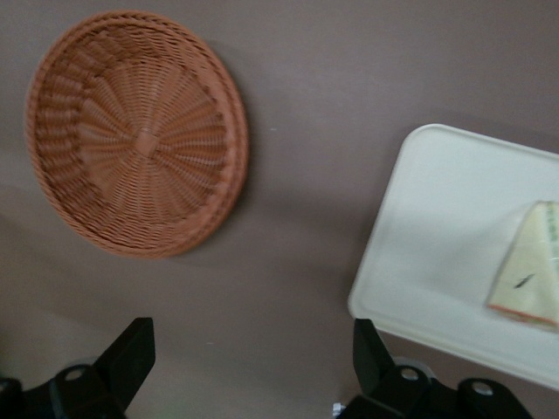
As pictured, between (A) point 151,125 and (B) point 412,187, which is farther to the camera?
(A) point 151,125

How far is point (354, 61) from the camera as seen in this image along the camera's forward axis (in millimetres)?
391

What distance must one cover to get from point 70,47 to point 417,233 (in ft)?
1.558

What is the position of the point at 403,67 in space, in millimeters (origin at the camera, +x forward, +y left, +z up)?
(382, -137, 166)

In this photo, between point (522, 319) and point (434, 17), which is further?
point (522, 319)

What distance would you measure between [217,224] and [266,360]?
0.227 meters

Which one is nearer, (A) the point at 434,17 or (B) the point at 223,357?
(A) the point at 434,17

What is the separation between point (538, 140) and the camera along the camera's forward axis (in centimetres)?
37.1

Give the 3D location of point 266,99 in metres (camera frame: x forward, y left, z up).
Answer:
(0.418, 0.019, 0.142)

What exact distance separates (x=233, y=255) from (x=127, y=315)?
8.28 inches

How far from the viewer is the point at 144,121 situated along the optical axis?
0.445m

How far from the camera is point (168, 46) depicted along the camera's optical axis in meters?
0.397

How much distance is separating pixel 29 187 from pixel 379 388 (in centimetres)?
59.7

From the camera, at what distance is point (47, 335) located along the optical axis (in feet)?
1.873

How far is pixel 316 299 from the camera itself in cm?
46.2

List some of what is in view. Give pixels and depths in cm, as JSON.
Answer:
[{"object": "sandwich", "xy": [527, 271], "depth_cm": 39.8}]

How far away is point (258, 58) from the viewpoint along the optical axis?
0.410 m

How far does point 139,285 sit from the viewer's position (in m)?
0.513
